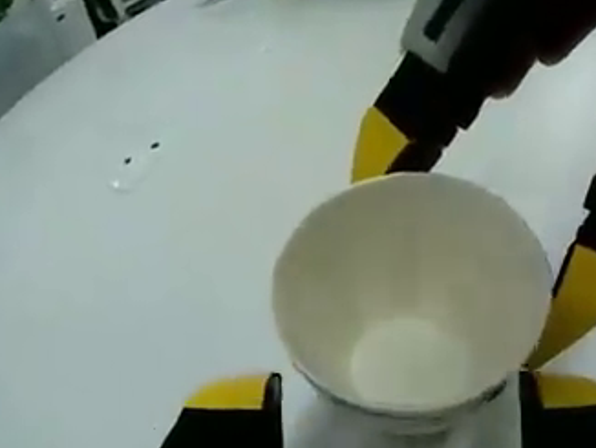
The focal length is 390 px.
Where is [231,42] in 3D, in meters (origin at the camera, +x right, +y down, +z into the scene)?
(-0.110, -0.257, 0.517)

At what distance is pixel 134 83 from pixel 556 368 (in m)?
0.586

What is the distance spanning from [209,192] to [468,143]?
21.6cm

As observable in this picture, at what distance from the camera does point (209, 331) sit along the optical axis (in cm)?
23.1

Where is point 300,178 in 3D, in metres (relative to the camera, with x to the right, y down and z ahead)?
(0.002, -0.035, 0.298)

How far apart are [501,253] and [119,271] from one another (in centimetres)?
26.9

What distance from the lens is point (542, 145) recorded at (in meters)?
0.264

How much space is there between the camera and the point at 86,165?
39.2 centimetres

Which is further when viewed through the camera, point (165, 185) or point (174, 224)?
point (165, 185)

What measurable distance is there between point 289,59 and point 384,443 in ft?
1.352

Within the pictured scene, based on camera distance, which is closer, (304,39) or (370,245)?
(370,245)

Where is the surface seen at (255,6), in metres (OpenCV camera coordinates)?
(-0.098, -0.383, 0.618)

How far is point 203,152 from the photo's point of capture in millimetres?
349

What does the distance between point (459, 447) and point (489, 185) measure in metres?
0.181

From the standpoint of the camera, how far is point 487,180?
25.6 cm

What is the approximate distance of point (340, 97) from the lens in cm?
35.9

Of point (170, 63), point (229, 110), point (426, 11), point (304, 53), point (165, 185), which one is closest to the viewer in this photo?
point (426, 11)

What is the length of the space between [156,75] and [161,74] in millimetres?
10

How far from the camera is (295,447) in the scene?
17.7 cm

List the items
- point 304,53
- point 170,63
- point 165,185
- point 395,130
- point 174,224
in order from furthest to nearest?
point 170,63 > point 304,53 > point 165,185 > point 174,224 > point 395,130

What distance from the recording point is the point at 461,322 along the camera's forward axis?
124mm

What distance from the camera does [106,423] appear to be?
0.204 metres

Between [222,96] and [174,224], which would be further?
[222,96]
